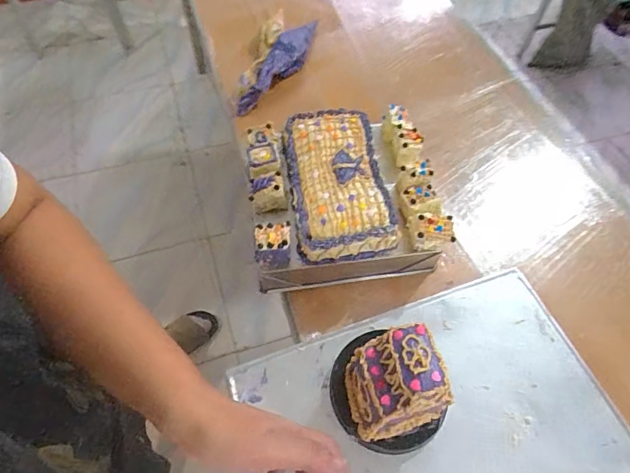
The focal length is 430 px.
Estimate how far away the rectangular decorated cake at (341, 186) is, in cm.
49.3
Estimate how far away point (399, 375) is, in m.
0.343
